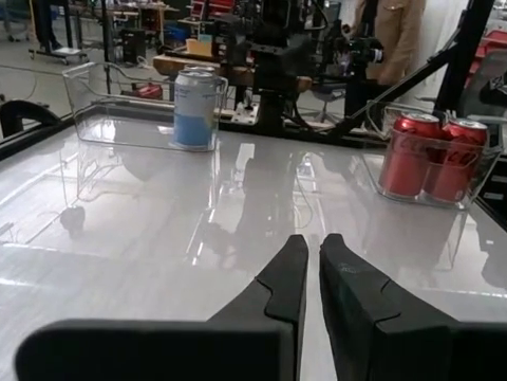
From the image, the width of the red can at (x=416, y=125) is estimated at 2.3 in.
The longest visible dimension of the red can at (x=416, y=125) is 4.9 in.
